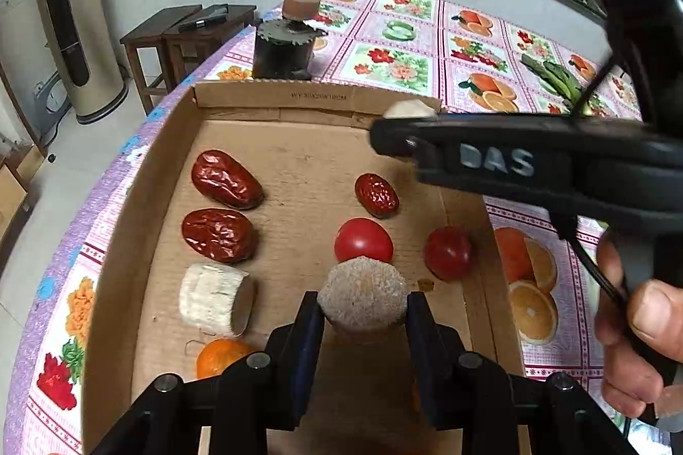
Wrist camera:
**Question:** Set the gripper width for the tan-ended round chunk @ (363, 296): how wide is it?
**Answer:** around 3.1cm

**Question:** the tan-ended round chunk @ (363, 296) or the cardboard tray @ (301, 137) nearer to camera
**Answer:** the tan-ended round chunk

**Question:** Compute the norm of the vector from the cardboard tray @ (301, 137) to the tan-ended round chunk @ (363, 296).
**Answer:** around 16.4cm

